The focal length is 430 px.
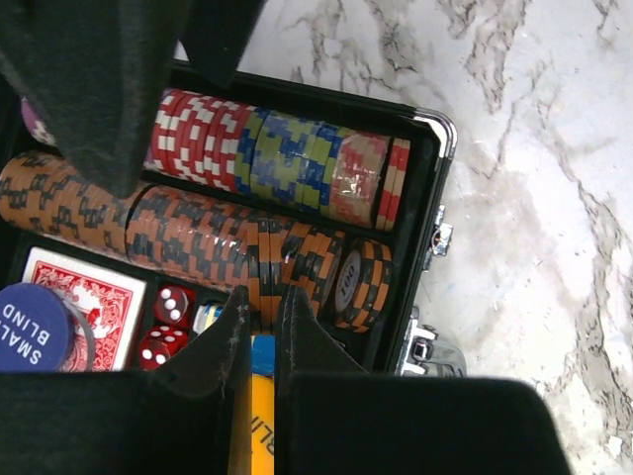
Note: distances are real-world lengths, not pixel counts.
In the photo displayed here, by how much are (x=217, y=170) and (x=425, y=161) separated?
8.6cm

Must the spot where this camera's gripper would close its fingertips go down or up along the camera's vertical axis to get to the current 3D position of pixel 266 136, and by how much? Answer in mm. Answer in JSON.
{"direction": "up", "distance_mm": 62}

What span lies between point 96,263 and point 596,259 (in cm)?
23.6

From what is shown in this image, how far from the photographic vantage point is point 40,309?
193 mm

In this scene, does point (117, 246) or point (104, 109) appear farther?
point (117, 246)

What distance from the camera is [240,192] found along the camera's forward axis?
0.19 meters

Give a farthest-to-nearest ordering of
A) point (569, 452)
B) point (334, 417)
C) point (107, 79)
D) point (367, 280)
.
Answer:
point (569, 452) > point (367, 280) > point (107, 79) > point (334, 417)

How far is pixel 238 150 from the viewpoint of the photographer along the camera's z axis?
0.571 ft

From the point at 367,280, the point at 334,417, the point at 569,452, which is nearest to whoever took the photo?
the point at 334,417

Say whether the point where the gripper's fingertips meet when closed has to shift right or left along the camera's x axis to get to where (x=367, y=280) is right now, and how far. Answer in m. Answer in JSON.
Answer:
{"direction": "right", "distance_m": 0.035}

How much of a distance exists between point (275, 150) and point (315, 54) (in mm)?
79

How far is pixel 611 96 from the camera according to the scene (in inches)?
8.10

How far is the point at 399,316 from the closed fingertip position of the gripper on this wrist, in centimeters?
5.5

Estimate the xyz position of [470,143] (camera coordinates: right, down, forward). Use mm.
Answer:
(74, -45, 211)

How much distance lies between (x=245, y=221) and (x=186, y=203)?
0.091ft

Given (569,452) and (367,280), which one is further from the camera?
(569,452)

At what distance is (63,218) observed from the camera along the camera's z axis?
0.18m

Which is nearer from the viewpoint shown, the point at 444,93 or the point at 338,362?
the point at 338,362

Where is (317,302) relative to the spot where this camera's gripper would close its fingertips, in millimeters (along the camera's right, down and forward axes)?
(16, 5, 21)

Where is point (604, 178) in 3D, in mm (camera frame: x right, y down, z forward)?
(133, -27, 204)

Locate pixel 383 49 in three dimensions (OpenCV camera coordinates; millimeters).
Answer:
(33, -95, 219)

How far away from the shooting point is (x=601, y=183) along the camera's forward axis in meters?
0.20

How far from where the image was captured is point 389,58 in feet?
0.71

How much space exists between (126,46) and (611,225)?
21.5cm

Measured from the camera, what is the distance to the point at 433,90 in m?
0.21

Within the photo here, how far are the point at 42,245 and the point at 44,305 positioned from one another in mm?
32

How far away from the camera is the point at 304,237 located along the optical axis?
0.570 ft
